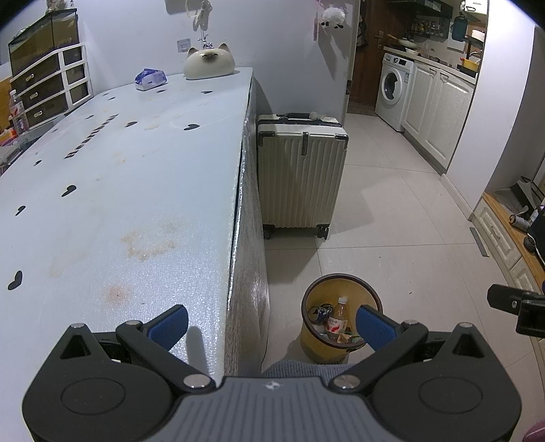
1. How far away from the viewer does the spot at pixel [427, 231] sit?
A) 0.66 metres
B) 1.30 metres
B
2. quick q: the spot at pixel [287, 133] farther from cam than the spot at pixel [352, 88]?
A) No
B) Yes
A
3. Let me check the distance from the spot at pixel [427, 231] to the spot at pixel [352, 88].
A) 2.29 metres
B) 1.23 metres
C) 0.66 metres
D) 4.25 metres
A
